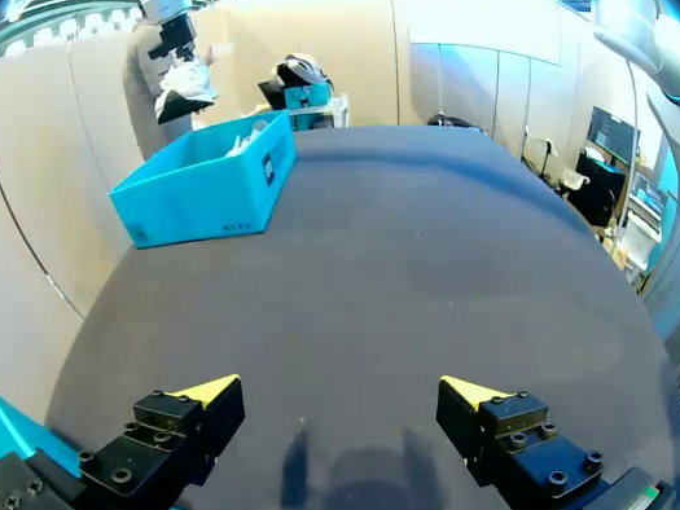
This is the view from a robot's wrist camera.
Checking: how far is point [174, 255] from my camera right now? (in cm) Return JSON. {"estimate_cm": 42.5}
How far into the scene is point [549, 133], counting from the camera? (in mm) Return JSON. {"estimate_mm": 1534}
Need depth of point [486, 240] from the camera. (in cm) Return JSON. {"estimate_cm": 38.2}
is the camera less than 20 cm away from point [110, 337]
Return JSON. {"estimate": false}
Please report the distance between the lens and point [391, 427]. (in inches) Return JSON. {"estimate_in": 7.9}
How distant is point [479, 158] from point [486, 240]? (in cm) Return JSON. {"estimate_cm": 39.3}
